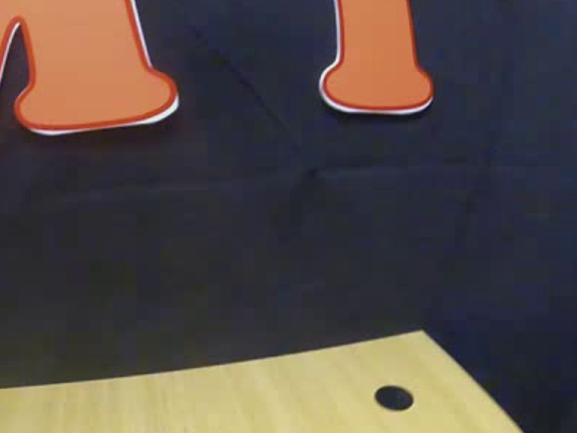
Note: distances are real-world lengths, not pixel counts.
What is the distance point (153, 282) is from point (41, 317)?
5.60 inches

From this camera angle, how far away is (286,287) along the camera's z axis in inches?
23.65

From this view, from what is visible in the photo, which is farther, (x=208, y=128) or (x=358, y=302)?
(x=358, y=302)

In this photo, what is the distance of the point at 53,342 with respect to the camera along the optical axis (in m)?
0.500

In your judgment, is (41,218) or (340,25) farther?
(340,25)

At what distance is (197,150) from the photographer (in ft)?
1.563

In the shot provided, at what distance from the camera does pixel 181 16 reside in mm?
419

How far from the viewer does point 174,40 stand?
1.389 ft

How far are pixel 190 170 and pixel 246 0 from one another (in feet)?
0.699

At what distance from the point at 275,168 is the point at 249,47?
14.8cm

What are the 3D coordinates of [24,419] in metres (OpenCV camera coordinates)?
(-0.316, 0.291, 0.473)

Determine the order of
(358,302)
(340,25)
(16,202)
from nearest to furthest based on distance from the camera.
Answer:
(16,202) < (340,25) < (358,302)

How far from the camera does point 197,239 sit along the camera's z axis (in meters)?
0.518

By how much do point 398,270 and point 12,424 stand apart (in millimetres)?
574

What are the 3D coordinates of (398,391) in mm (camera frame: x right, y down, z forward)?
(173, 249, 617)

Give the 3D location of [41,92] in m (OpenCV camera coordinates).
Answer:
(-0.210, -0.139, 0.383)

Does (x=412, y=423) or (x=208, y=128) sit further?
(x=412, y=423)

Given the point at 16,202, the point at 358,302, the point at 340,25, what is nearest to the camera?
the point at 16,202

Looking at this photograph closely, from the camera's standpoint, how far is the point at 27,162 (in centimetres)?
40.3

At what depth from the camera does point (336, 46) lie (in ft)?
1.635

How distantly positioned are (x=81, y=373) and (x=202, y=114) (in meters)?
0.398

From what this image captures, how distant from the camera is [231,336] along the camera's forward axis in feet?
1.986

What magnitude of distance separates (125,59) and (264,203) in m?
0.227
